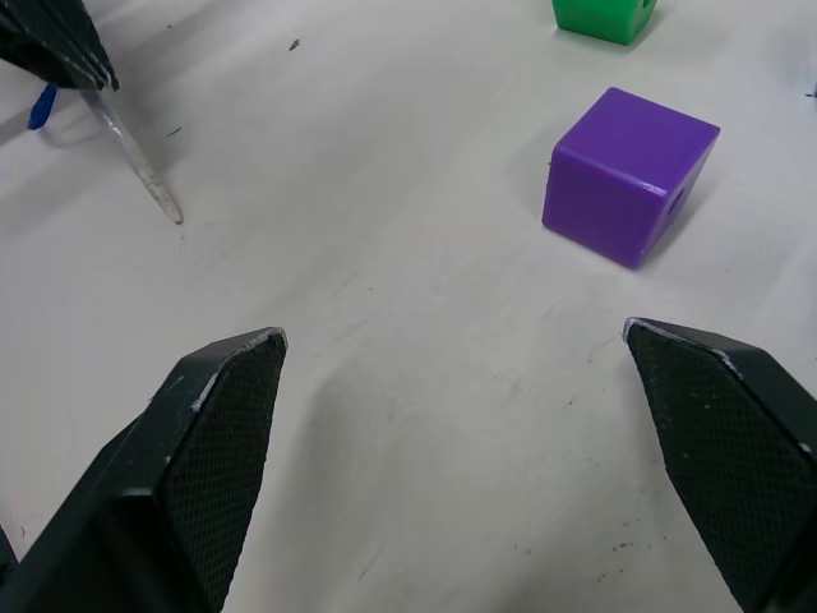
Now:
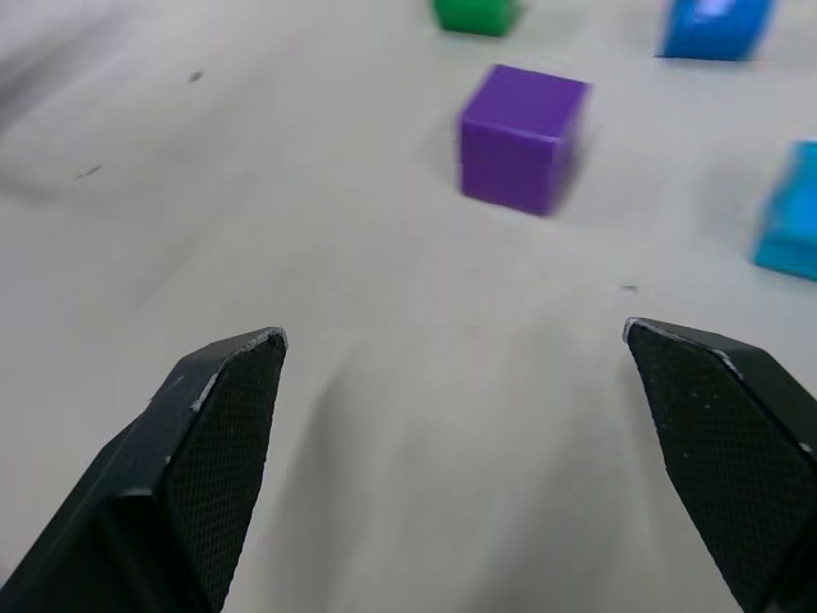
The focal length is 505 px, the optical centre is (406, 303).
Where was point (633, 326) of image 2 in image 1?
on the gripper
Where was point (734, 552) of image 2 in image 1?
on the gripper
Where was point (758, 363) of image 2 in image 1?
on the gripper
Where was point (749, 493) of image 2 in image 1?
on the gripper
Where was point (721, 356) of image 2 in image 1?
on the gripper
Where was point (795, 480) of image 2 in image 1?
on the gripper
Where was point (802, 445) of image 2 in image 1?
on the gripper
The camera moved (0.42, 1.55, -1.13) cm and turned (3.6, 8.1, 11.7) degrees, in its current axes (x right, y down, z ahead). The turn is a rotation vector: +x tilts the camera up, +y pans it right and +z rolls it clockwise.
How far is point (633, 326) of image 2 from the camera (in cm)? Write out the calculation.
In image 1: it moves with the camera, so can't triangulate
Depth by eye ≈ 9.8 cm
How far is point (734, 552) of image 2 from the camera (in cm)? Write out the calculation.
In image 1: it moves with the camera, so can't triangulate
Depth by eye ≈ 7.0 cm
